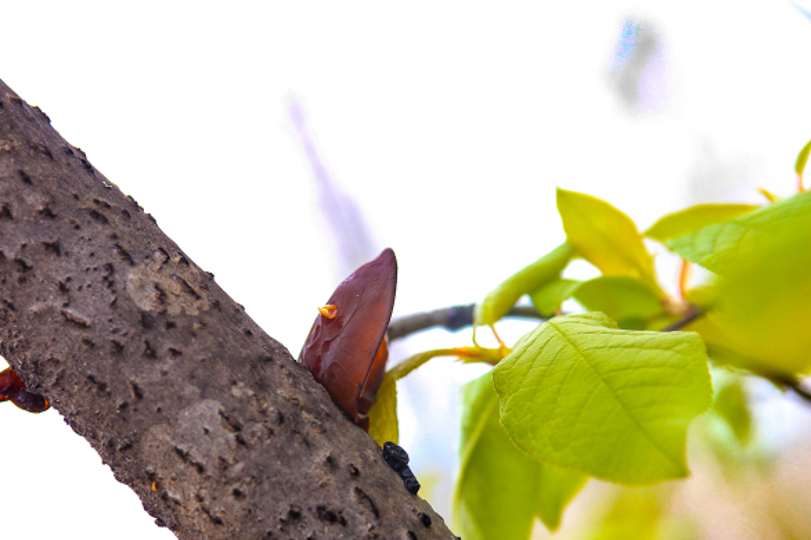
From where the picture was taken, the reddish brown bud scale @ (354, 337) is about 16 centimeters away.
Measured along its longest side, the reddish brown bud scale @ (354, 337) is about 3 centimeters.
